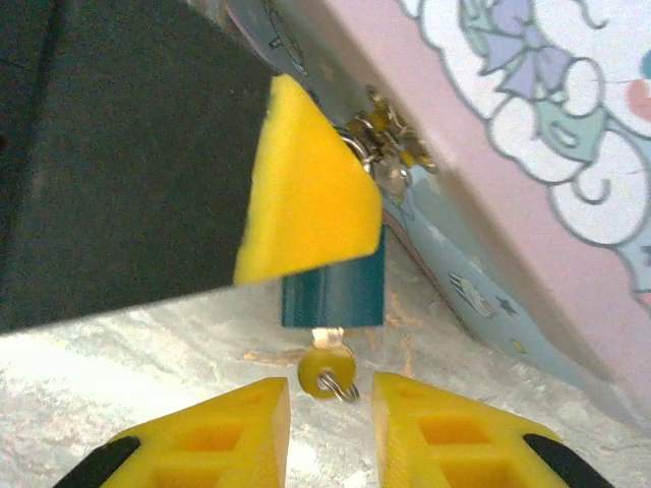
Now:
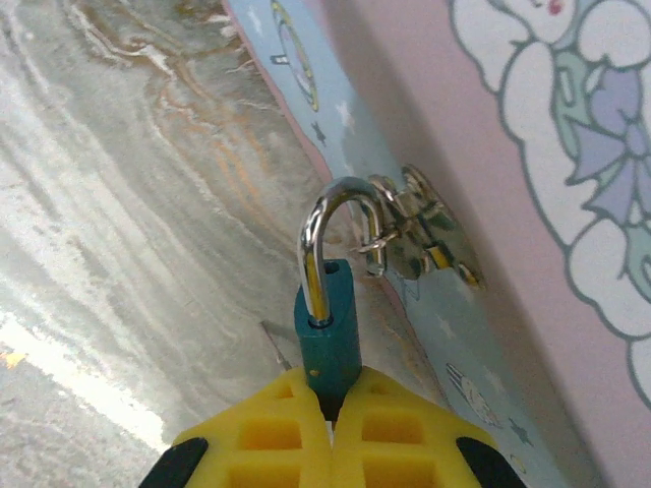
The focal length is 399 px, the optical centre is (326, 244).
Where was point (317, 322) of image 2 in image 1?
moved
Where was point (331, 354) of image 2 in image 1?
moved
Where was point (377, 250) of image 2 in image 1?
moved
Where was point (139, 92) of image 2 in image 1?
hidden
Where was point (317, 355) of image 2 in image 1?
moved
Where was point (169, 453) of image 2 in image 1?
on the gripper
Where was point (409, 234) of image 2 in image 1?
moved
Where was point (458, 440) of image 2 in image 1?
on the gripper
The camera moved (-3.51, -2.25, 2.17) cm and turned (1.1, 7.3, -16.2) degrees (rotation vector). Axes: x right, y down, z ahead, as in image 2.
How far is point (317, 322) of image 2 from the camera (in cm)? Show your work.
Same point in image 1: it moved, so can't triangulate
Depth ≈ 7.6 cm
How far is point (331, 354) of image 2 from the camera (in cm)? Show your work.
Same point in image 1: it moved, so can't triangulate
Depth ≈ 7.7 cm
